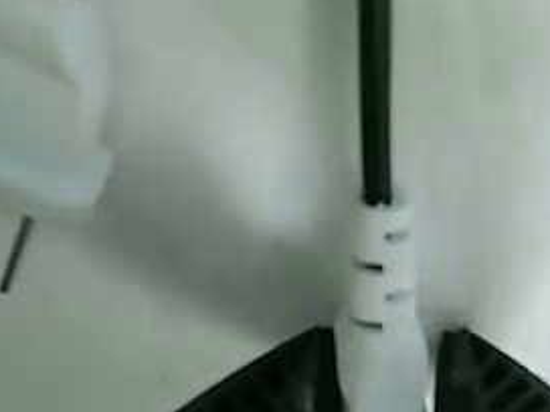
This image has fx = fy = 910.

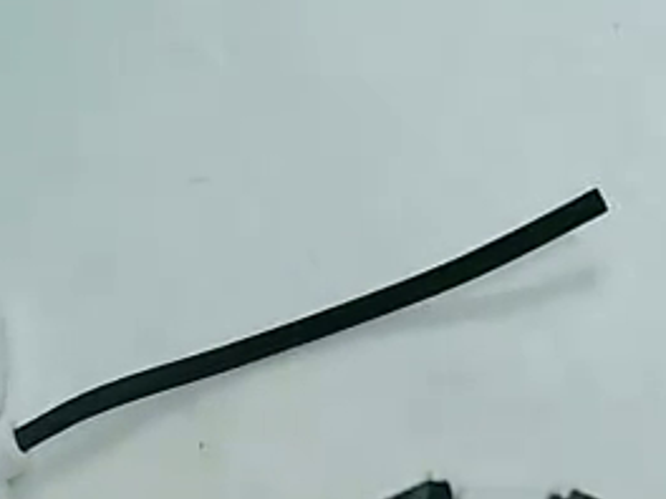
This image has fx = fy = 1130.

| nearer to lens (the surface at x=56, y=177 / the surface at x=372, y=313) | the surface at x=372, y=313 |
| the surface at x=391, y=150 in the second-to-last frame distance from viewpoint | 104 millimeters |
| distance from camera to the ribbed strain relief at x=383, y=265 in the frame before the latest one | 107 millimeters |
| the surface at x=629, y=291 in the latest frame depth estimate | 226 millimeters |
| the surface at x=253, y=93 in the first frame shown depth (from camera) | 103 millimeters |
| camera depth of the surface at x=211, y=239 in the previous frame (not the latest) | 115 millimeters |
